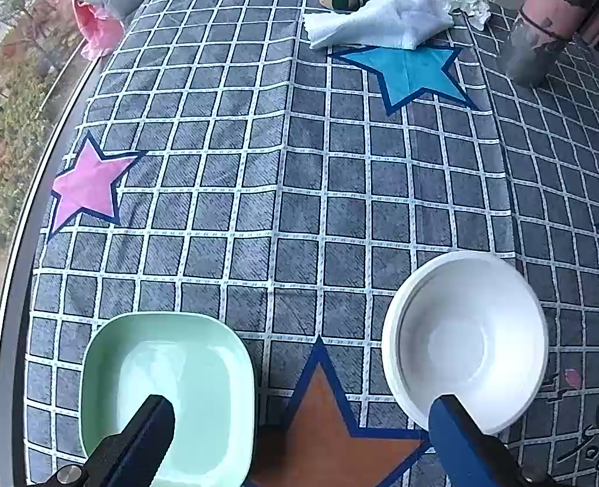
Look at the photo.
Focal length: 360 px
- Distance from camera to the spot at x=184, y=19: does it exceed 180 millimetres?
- Yes.
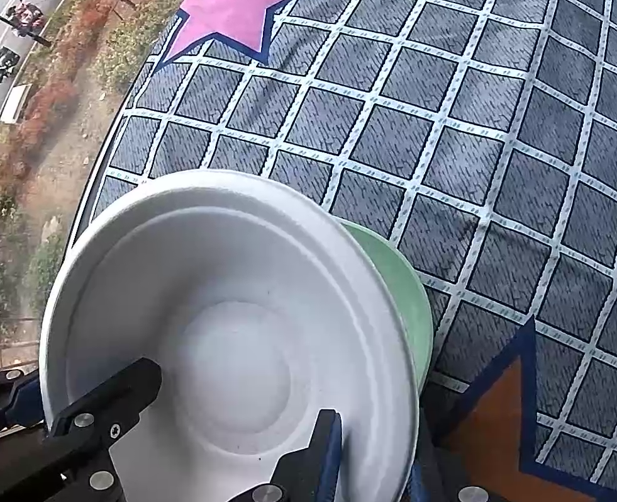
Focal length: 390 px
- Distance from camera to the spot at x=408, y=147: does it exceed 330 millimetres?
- No.
